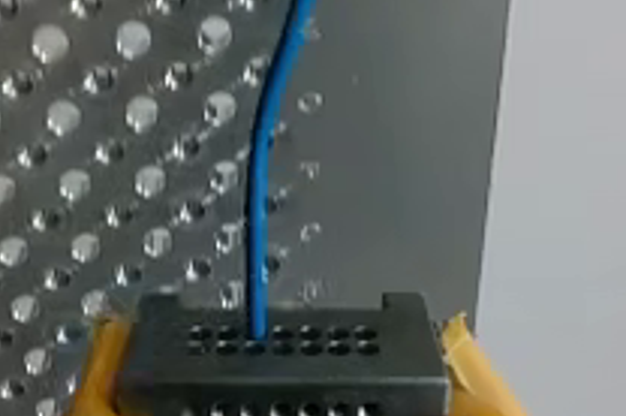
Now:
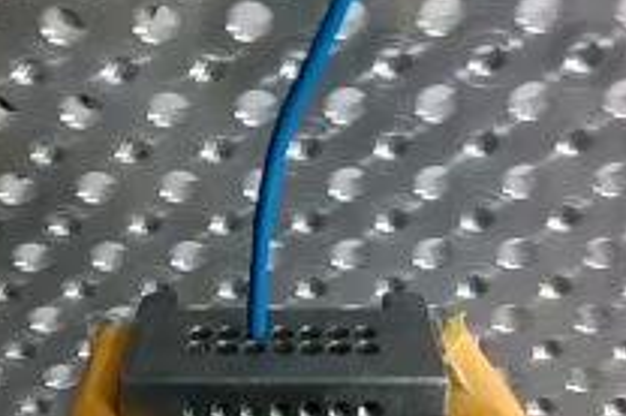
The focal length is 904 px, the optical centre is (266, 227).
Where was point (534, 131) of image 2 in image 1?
[72, 143]
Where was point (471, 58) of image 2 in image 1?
[1, 83]
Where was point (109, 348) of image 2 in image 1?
on the gripper
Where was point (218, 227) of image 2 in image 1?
out of view
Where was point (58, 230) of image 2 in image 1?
out of view
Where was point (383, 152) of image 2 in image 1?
out of view
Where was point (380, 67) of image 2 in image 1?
out of view
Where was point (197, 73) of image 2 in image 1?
out of view
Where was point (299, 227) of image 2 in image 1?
out of view
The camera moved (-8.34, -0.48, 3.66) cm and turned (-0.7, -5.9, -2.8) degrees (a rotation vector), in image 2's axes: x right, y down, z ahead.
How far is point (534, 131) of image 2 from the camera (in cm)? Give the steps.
Match in image 1: (72, 143)
Lens distortion: small
With the camera's turn undone = (72, 143) rotated by (0.7, 5.9, 2.8) degrees = (172, 126)
Disparity in x = 172 − 534 = -362 px
Pixels from centre = 172 − 266 = -94 px
Depth = (focal length × move right − pixels from centre × move ahead) ÷ disparity = (904 × (-8.34) − (-94) × 3.66) ÷ (-362) = (-7539.36 − (-344.04)) ÷ (-362) = -7195.32 ÷ (-362) = 19.9 cm
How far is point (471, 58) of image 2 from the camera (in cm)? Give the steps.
Match in image 1: (1, 83)
Lens distortion: small
With the camera's turn undone = (1, 83) rotated by (0.7, 5.9, 2.8) degrees = (106, 65)
Disparity in x = 106 − 471 = -365 px
Pixels from centre = 106 − 266 = -160 px
Depth = (focal length × move right − pixels from centre × move ahead) ÷ disparity = (904 × (-8.34) − (-160) × 3.66) ÷ (-365) = (-7539.36 − (-585.6)) ÷ (-365) = -6953.76 ÷ (-365) = 19.1 cm
